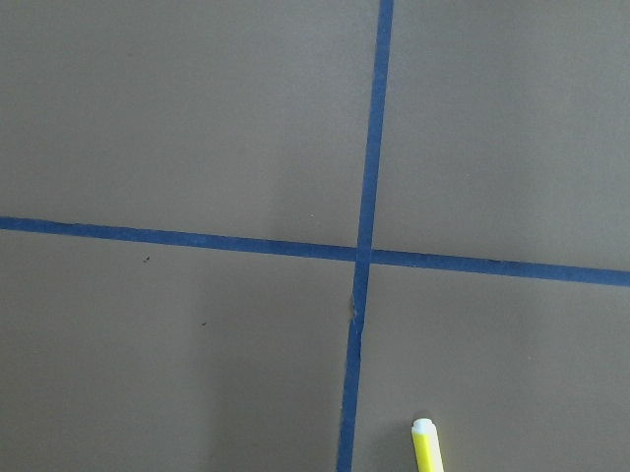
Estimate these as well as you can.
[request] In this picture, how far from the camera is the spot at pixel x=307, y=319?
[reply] 32.1 cm
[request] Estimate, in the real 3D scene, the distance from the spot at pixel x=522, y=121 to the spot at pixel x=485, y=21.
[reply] 7.8 cm
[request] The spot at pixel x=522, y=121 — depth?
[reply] 31.7 cm
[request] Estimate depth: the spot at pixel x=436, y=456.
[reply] 29.3 cm
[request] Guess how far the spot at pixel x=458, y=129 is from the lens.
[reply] 32.1 cm
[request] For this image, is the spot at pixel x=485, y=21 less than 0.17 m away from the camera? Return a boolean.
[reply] false
